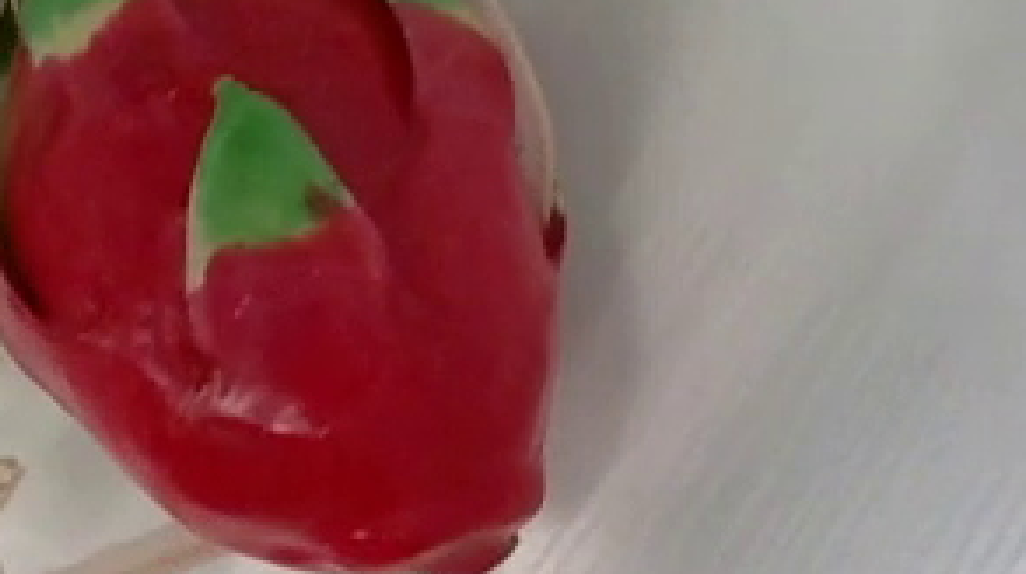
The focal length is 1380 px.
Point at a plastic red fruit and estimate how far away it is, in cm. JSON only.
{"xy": [260, 243], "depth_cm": 18.7}
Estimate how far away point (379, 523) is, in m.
0.203
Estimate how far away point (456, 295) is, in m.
0.200
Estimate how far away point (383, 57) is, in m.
0.197
